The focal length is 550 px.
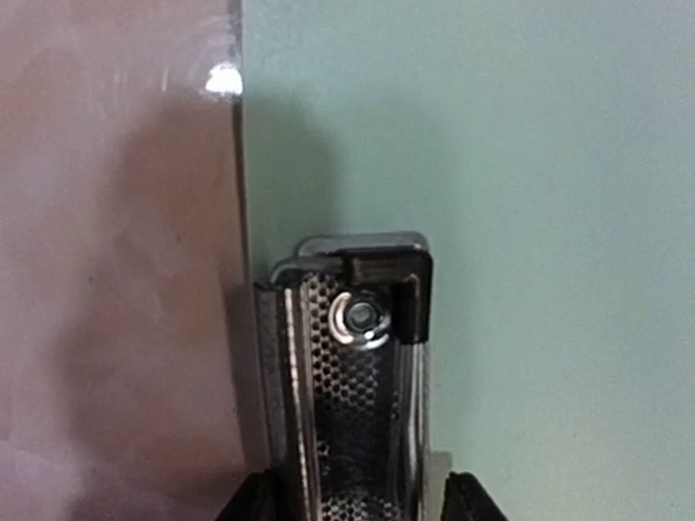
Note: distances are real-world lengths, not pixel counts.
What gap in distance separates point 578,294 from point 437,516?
0.180ft

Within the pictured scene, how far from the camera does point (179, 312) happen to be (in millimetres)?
88

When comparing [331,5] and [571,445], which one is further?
[571,445]

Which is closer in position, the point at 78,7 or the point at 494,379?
the point at 78,7

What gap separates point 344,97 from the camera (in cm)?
8.8

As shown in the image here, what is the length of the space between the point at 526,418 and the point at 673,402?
45 mm

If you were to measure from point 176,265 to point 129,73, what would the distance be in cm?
3.2

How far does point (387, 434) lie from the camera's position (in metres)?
0.088

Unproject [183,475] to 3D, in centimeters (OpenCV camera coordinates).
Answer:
(-3.0, 4.0, 9.4)

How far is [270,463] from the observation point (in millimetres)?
93

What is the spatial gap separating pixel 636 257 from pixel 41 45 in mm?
122

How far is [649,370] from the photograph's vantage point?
113 mm

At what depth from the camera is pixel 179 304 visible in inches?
3.48

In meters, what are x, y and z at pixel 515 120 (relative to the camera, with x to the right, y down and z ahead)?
(0.031, -0.026, 0.095)

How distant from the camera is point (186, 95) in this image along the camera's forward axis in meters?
0.083

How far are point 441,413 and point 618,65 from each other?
0.079 m

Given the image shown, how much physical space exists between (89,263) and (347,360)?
1.77 inches

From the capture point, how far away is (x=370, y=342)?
3.35 inches

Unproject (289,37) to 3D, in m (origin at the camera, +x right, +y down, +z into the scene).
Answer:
(-0.010, -0.036, 0.084)

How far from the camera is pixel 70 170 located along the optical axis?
0.264 feet
